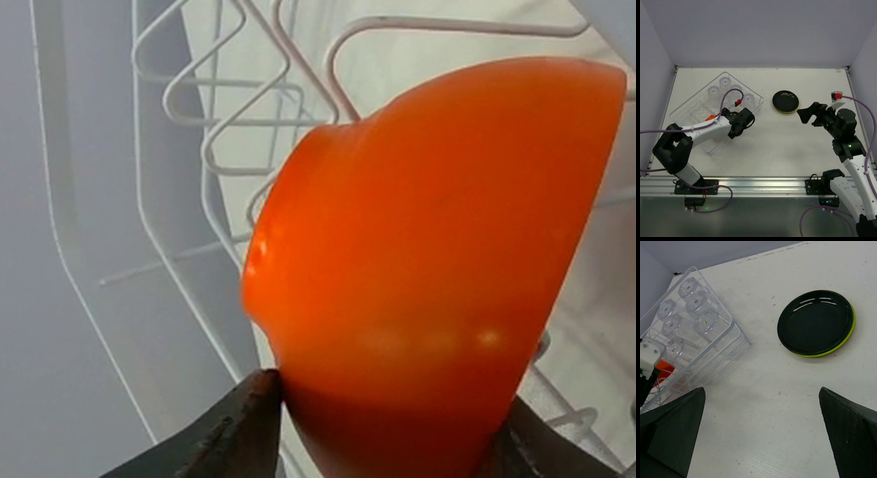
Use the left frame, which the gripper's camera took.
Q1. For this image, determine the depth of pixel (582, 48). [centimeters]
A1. I'd estimate 20.8 cm.

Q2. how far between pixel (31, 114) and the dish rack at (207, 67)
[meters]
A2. The distance is about 0.107 m.

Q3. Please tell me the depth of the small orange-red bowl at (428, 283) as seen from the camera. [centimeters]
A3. It's roughly 11.6 cm from the lens.

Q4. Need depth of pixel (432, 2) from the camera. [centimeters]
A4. Looks like 26.0 cm.

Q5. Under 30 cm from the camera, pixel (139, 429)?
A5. No

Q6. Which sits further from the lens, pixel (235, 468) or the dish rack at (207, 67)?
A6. That's the dish rack at (207, 67).

